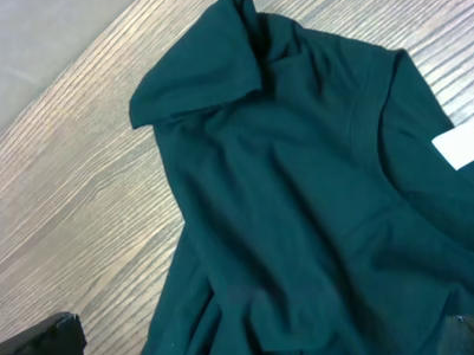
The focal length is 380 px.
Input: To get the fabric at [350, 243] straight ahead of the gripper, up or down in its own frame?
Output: down
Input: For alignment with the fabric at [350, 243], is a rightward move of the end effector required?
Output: yes
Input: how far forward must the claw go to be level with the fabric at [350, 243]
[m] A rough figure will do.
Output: 0.19 meters
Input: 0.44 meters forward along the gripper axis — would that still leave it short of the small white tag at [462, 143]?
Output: no
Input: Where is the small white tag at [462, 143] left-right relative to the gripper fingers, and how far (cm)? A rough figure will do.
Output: right: 15 centimeters
